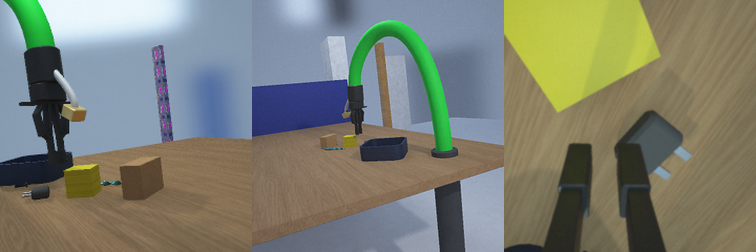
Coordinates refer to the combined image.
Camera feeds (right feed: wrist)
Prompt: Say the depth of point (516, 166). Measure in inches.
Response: 6.1

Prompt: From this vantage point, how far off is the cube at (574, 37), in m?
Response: 0.081

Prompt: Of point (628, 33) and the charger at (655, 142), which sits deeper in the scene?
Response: charger at (655, 142)

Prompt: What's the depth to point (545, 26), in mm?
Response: 77

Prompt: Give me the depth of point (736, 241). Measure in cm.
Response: 23.2

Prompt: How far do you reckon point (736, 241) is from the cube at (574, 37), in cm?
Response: 25.7

